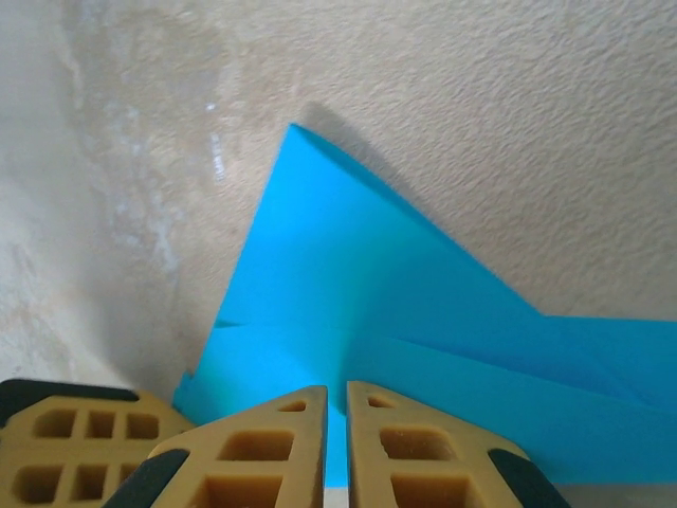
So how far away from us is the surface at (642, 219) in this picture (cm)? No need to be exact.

5 centimeters.

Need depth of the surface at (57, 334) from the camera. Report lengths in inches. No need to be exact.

9 inches.

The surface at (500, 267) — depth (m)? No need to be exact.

0.07 meters.

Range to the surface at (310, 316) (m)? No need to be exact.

0.09 meters.

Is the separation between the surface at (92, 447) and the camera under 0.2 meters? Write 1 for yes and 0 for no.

1

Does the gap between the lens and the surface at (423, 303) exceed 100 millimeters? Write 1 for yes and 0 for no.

0

